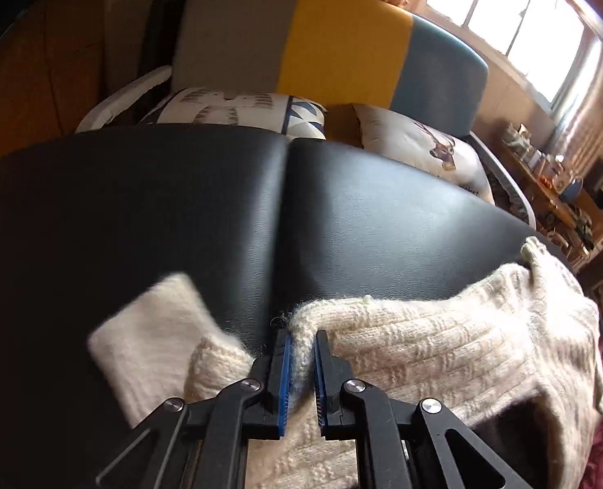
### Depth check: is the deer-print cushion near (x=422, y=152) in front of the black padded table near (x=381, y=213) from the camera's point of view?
no

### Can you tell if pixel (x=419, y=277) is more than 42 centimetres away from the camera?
no

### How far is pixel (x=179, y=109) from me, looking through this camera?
I'd say 51.6 centimetres.

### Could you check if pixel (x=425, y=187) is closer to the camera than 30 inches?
yes

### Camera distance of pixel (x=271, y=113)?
56.1 centimetres.

